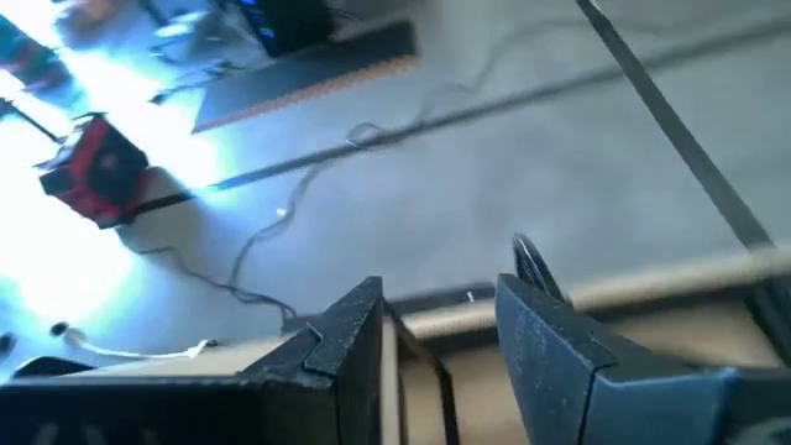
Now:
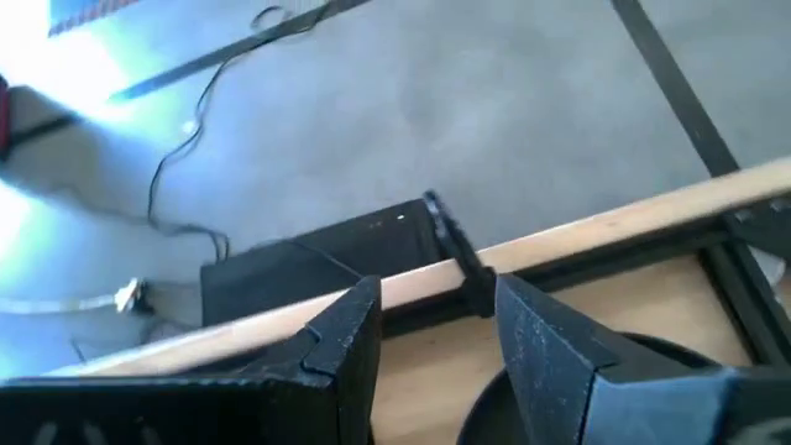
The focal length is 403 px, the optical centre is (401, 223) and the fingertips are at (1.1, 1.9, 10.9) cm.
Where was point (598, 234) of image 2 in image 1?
[647, 288]
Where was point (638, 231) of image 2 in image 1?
[683, 287]
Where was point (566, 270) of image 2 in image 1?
[618, 313]
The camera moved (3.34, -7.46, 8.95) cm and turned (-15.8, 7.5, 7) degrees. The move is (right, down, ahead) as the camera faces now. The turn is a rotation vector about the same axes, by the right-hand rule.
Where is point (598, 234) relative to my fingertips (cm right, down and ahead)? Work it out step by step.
In image 1: (647, 288)
Lens distortion: small
Without the rotation = (647, 288) rotated by (15.8, -7.5, -7) degrees = (579, 150)
Disparity in y = 150 − 234 = -84 px
Pixels from centre = 150 − 223 = -73 px
Depth = (focal length × move down − pixels from centre × move ahead) / disparity = (403 × (-7.46) − (-73) × 8.95) / (-84) = (-3006.38 − (-653.35)) / (-84) = -2353.03 / (-84) = 28.0 cm
Right of the camera ≈ 13.9 cm
Down from the camera ≈ 0.7 cm
Offset = (right, down, depth) − fingertips = (13.9, 0.7, 28.0) − (1.1, 1.9, 10.9) = (12.8, -1.2, 17.1) cm
Between the fingers? no
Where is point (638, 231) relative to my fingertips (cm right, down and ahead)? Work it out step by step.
In image 1: (683, 287)
Lens distortion: small
Without the rotation = (683, 287) rotated by (15.8, -7.5, -7) degrees = (611, 145)
Disparity in y = 145 − 231 = -86 px
Pixels from centre = 145 − 223 = -78 px
Depth = (focal length × move down − pixels from centre × move ahead) / disparity = (403 × (-7.46) − (-78) × 8.95) / (-86) = (-3006.38 − (-698.1)) / (-86) = -2308.28 / (-86) = 26.8 cm
Right of the camera ≈ 15.9 cm
Down from the camera ≈ 0.5 cm
Offset = (right, down, depth) − fingertips = (15.9, 0.5, 26.8) − (1.1, 1.9, 10.9) = (14.8, -1.4, 15.9) cm
Between the fingers? no
